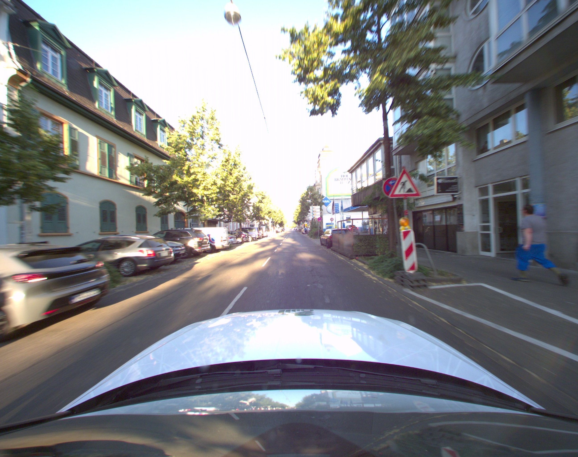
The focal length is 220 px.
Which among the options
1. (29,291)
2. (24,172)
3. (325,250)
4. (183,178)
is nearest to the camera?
(29,291)

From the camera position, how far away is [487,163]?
8724mm

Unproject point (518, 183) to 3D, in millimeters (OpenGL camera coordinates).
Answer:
(7904, 1501, -7594)

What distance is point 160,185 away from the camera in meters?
16.6

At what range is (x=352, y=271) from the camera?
7598 mm

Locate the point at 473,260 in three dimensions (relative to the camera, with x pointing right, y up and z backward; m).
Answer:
(6.76, -1.25, -8.09)

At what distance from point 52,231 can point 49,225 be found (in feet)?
1.07

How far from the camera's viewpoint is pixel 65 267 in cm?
390

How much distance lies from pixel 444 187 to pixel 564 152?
347 cm

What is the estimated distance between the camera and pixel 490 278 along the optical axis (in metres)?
5.49

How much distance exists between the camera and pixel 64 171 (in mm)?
6676

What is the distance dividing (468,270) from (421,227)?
6.43m

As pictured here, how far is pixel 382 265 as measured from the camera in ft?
22.7

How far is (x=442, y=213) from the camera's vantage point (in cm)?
1121

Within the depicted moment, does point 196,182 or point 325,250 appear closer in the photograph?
point 325,250

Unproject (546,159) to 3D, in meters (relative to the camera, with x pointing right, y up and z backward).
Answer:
(7.83, 2.06, -6.70)

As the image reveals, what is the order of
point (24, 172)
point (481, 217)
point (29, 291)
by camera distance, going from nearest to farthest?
point (29, 291), point (24, 172), point (481, 217)

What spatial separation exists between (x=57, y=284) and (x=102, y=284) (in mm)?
757

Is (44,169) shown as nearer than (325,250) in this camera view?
Yes

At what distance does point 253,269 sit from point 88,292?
191 inches

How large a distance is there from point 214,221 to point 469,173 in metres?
31.1

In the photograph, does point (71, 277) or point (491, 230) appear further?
point (491, 230)

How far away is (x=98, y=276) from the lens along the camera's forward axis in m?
4.56
